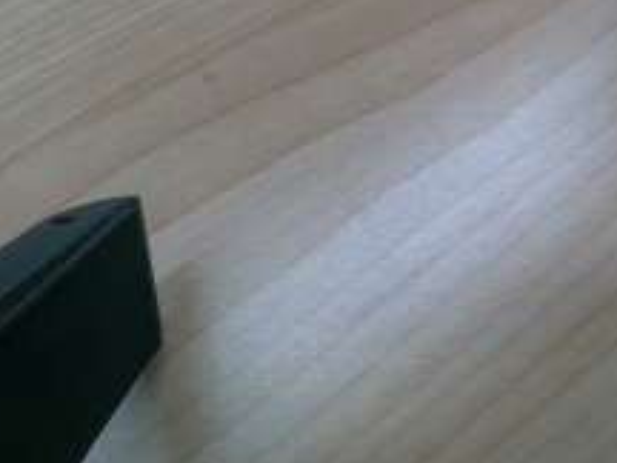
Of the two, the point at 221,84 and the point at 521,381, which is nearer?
the point at 521,381

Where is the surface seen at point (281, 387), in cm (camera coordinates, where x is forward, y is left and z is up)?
(10.4, 0.4, -2.5)

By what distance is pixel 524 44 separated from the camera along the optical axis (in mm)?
120

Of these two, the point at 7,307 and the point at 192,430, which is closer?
the point at 7,307

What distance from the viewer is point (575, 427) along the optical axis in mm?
95

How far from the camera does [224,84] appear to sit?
0.406 ft

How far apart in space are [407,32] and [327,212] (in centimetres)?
4.1

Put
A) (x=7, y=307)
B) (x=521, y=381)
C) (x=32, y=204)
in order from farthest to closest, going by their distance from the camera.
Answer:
1. (x=32, y=204)
2. (x=521, y=381)
3. (x=7, y=307)

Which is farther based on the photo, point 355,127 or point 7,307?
point 355,127

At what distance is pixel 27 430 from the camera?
2.71 inches

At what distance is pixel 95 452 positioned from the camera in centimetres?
10.4

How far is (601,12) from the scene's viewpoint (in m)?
0.120

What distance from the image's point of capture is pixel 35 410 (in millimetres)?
70

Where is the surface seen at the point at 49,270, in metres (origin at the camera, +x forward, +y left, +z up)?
(0.074, 0.028, -0.004)

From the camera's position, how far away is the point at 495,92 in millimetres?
117

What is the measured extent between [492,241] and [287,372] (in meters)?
0.042

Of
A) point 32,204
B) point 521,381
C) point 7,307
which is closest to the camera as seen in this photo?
point 7,307

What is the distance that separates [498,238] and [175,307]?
2.24 inches

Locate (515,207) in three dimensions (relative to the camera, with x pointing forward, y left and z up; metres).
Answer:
(0.109, -0.038, 0.004)

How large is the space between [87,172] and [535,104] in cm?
8.4

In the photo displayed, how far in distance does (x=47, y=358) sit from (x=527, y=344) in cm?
7.0

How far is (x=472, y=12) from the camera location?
0.123 meters
